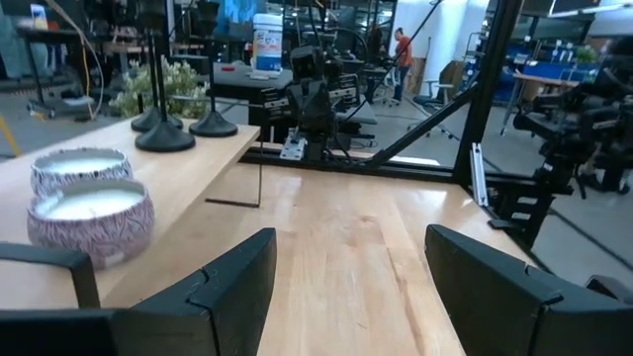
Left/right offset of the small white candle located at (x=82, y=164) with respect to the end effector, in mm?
That's 190 millimetres left.

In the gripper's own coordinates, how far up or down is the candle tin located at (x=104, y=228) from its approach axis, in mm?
Move 27 millimetres down.

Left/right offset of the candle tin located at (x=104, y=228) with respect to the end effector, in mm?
That's 125 millimetres left.

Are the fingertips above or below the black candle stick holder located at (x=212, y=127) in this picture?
The fingertips appear below the black candle stick holder located at (x=212, y=127) in the picture.

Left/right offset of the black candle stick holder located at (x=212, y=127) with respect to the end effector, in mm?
That's 162 millimetres left.

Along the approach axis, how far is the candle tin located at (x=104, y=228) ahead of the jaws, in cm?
5.4 centimetres in the pointing direction.

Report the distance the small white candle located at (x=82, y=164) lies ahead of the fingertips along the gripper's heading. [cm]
Still 13.3 centimetres.

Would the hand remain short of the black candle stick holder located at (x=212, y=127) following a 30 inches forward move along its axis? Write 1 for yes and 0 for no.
0

